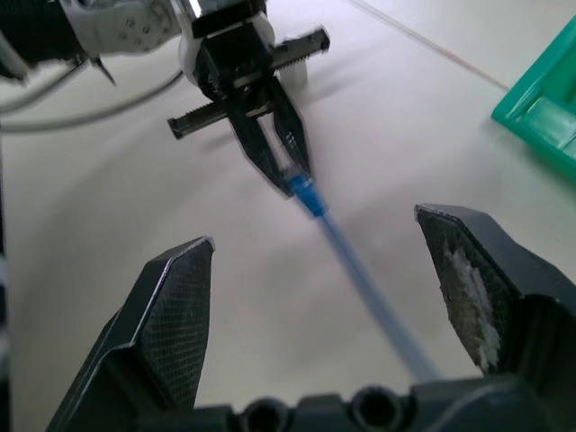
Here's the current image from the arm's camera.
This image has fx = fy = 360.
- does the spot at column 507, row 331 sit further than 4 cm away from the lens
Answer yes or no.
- Yes.
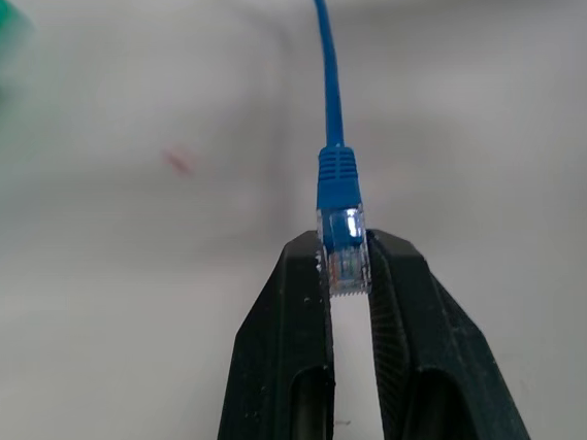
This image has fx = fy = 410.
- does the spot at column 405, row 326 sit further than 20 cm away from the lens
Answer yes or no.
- No.
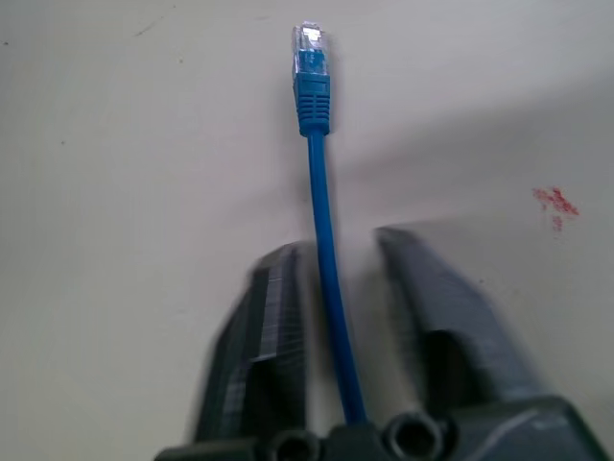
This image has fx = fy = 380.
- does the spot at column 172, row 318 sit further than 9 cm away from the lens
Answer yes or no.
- Yes.
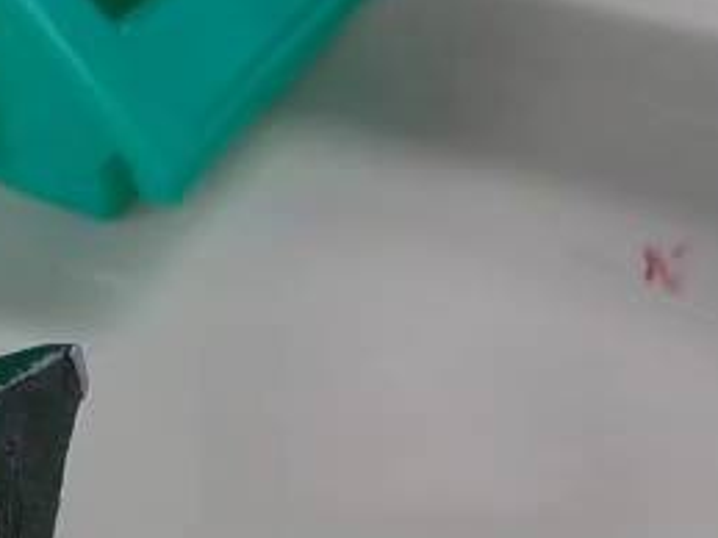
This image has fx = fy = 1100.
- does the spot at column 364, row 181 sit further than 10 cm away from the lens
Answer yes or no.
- Yes.
